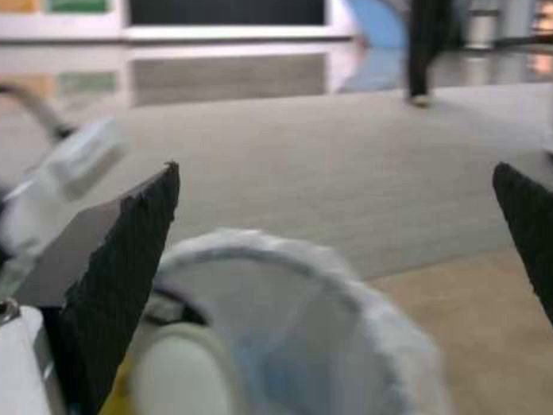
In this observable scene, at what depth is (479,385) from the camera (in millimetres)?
720

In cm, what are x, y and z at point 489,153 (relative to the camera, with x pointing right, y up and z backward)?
(113.5, 21.3, -195.4)

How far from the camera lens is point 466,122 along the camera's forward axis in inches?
99.62

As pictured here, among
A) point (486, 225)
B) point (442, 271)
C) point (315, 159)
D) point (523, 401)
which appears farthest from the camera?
point (315, 159)

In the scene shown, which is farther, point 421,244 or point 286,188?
point 286,188

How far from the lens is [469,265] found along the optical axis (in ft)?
3.502

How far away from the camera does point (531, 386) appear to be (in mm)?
713

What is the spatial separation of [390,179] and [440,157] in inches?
18.07

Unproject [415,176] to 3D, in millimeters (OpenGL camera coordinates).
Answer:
(633, 107, -1703)

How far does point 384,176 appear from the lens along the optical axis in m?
1.707

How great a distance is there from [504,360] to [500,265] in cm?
36.0

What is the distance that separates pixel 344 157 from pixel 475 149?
77.0 cm

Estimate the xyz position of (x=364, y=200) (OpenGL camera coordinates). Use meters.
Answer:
(0.344, 0.021, -1.490)

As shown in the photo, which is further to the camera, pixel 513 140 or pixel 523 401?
pixel 513 140

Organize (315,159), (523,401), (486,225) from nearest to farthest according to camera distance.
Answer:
(523,401), (486,225), (315,159)

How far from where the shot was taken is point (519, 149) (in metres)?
2.044

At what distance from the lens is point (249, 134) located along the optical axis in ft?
7.631

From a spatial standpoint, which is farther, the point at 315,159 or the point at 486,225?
the point at 315,159

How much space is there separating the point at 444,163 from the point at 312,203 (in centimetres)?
80.3

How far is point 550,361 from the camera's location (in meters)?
0.763

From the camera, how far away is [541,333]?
83.1cm

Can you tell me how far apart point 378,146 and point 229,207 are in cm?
99.9

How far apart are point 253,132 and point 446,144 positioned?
1142 mm
